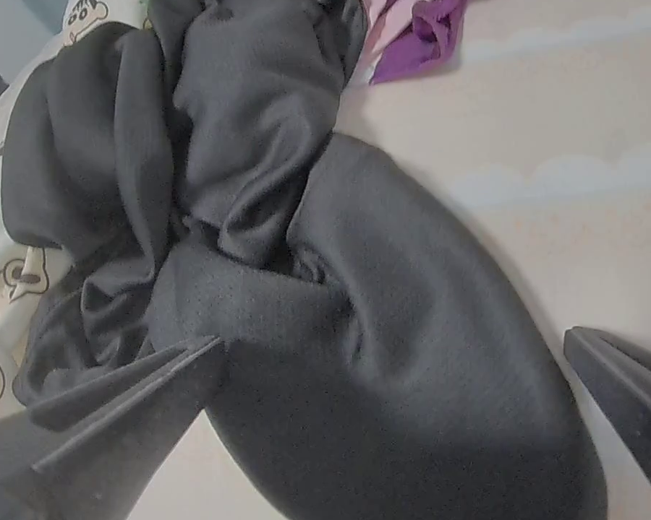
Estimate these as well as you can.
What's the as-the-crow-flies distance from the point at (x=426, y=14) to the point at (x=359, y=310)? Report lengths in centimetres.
13.7 centimetres
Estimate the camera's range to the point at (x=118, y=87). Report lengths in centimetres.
13.5 centimetres
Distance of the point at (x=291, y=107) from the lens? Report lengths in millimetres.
128 millimetres
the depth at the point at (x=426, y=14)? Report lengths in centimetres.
14.4 centimetres
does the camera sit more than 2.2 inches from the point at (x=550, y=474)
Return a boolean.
true
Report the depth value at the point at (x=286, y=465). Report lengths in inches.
3.8 inches
